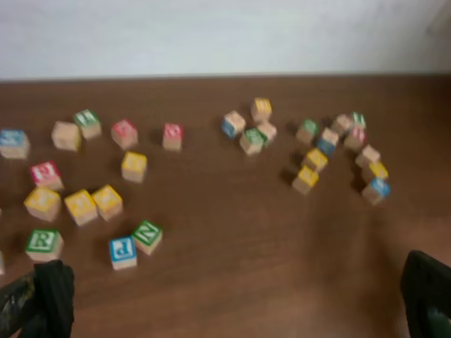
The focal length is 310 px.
Edge to edge, how wide is the yellow-bordered cube @ (41, 199)?
A. 19 millimeters
B. 34 millimeters
B.
